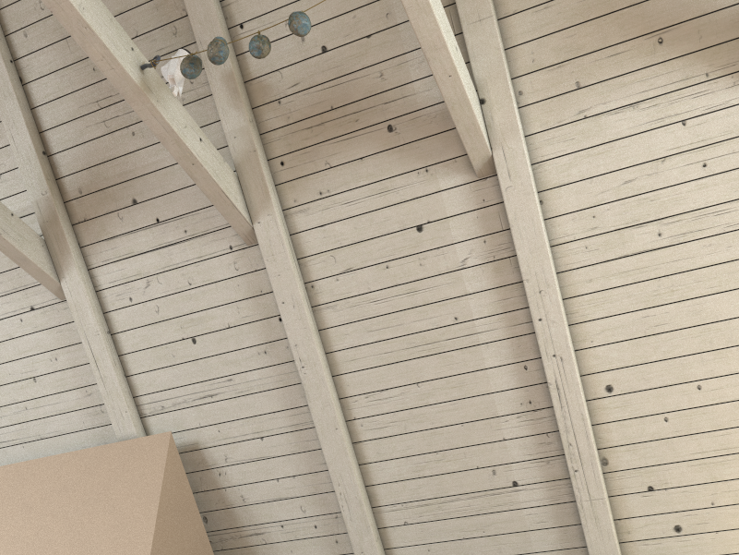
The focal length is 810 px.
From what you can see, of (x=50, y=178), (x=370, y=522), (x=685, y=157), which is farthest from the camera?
(x=50, y=178)

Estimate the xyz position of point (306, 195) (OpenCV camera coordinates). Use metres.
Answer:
(-0.15, -0.19, 2.00)

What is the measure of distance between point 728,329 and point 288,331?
1.02 m

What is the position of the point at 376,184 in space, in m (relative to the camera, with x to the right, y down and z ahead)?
(0.02, -0.21, 1.94)

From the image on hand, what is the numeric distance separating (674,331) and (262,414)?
105 cm

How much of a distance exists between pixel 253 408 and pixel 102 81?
90 centimetres

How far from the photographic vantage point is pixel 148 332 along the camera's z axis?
2.20 m

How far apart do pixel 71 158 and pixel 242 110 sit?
20.8 inches

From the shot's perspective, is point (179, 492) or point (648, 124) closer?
point (648, 124)

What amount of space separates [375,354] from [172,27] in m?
0.92

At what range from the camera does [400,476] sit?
2.04 m

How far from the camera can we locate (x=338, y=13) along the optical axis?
6.27ft

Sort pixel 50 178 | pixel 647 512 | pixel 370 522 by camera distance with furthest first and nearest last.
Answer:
pixel 50 178 → pixel 370 522 → pixel 647 512

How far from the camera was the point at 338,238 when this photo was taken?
1.99 metres

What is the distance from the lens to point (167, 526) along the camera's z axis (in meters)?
2.03

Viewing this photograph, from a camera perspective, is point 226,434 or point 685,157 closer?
point 685,157

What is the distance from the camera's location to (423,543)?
2.06m

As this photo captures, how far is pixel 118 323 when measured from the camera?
2221mm

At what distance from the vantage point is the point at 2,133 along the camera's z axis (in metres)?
2.23

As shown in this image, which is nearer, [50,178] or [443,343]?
[443,343]

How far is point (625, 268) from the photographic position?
71.1 inches

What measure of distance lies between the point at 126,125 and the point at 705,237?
1.40 meters

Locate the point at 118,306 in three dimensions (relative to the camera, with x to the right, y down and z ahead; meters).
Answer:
(-0.68, 0.08, 2.21)
